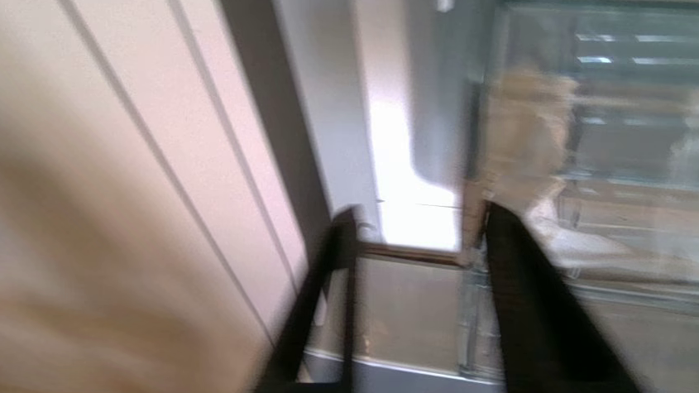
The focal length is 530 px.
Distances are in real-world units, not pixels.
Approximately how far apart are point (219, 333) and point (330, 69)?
37.7 cm

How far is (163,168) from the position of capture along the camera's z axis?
0.31 meters

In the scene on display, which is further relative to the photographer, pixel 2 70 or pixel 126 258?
pixel 126 258

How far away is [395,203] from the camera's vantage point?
0.27 metres

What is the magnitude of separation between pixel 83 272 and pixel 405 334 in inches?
13.11

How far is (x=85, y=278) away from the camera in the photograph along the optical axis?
481 mm

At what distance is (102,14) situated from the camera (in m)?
0.23

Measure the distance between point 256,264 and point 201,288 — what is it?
81mm

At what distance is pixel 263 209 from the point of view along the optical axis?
328 millimetres

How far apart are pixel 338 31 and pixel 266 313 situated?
1.001 ft

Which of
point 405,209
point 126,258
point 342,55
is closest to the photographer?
point 342,55

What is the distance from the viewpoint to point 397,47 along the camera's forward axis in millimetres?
196

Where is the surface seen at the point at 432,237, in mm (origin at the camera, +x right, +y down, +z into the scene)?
(44, 22, 281)

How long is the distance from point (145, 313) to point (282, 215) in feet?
0.87

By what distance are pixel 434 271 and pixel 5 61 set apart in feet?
0.78

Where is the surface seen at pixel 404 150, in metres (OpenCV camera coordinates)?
(0.025, -0.020, 0.238)

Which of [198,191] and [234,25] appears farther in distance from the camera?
[198,191]

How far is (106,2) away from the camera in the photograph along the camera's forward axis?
0.23 metres

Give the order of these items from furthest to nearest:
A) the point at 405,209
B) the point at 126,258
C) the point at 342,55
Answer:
1. the point at 126,258
2. the point at 405,209
3. the point at 342,55

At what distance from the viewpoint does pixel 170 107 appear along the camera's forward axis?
0.27 metres

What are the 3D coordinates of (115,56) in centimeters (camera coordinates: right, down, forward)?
(-10.4, -6.2, 24.9)

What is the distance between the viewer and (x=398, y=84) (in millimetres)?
209
